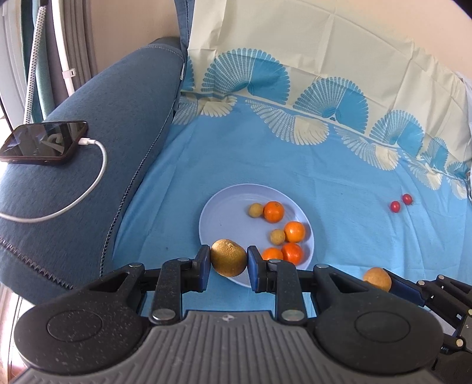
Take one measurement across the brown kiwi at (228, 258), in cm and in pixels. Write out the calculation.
Real size ≈ 2.4 cm
Opposite edges: (228, 239), (229, 277)
Size in pixels = √((229 - 228)² + (277 - 239)²) = 38 px
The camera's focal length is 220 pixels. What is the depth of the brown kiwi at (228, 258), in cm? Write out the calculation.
Distance = focal length · real size / size in pixels = 220 · 2.4 / 38 = 13.9 cm
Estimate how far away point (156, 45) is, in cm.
51.0
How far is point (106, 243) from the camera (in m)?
0.272
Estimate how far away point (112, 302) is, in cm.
6.1
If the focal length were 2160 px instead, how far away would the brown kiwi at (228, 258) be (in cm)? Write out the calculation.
Distance = focal length · real size / size in pixels = 2160 · 2.4 / 38 = 136.4 cm
